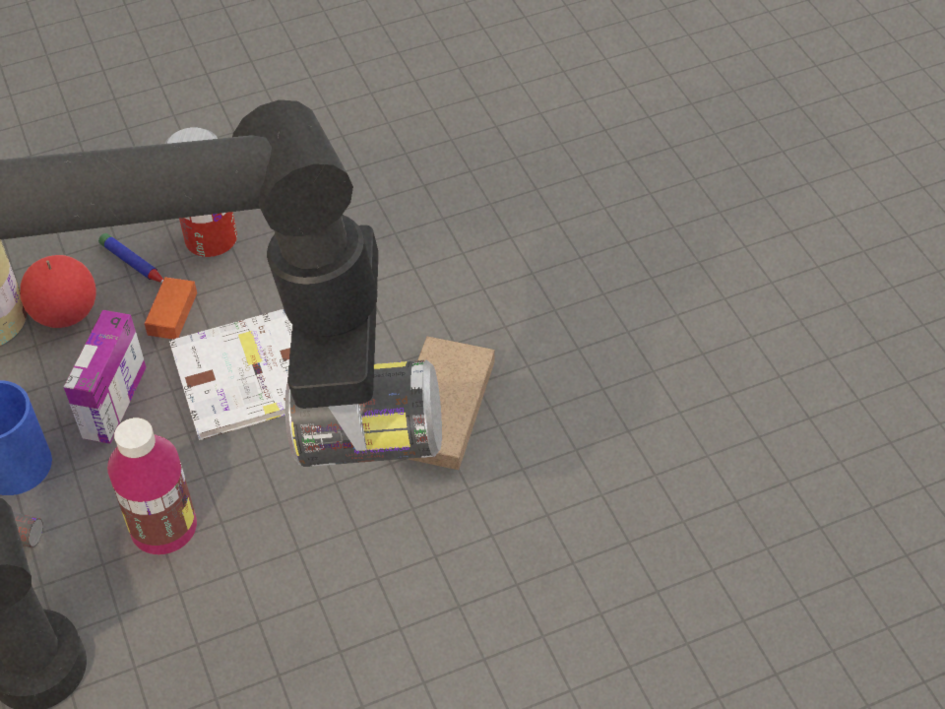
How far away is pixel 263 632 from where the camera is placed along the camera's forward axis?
1224 millimetres

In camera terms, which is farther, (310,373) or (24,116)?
(24,116)

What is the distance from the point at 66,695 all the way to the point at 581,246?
657mm

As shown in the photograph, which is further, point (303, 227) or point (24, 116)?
point (24, 116)

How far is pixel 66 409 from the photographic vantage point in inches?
54.03

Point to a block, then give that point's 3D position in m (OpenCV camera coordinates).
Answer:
(170, 308), at (-0.291, -0.044, 1.423)

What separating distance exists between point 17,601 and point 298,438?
9.19 inches

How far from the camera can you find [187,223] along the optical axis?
4.765 ft

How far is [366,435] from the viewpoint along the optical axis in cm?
110.0

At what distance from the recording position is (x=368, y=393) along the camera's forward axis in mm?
999

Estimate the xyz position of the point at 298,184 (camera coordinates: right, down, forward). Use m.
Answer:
(-0.106, -0.103, 0.901)

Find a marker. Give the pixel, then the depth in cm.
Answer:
(130, 257), 147.5 cm

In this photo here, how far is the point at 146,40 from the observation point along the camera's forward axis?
170.6cm

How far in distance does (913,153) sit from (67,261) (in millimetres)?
881

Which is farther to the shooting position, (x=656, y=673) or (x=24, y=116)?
(x=24, y=116)

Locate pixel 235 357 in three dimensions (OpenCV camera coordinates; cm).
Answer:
(-22.3, 0.3, 139.5)

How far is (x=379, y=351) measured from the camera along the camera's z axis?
1.412 metres

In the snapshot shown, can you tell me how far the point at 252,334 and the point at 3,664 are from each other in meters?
0.394

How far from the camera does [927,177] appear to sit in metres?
1.551
